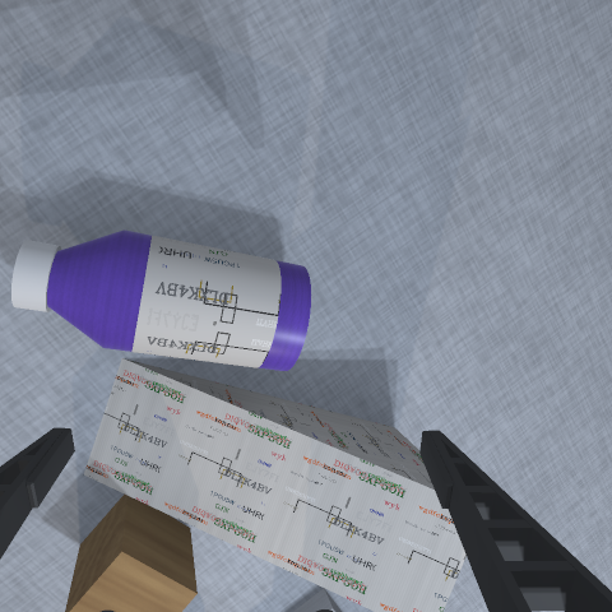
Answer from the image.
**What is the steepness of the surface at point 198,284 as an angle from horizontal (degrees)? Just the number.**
26

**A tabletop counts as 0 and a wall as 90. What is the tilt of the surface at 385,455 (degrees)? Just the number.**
90

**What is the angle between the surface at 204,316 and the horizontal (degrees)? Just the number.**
2

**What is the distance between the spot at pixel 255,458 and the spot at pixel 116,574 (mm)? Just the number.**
81

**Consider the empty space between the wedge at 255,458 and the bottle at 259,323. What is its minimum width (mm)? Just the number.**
19

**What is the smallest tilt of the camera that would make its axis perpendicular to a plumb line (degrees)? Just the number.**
70

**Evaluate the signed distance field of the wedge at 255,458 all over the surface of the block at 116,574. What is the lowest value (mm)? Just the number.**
4

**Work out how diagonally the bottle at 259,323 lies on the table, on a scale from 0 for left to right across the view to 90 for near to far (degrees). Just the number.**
13

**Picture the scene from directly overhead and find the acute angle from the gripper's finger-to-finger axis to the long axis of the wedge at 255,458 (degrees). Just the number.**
19

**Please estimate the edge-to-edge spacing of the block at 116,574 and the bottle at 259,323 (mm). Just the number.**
89

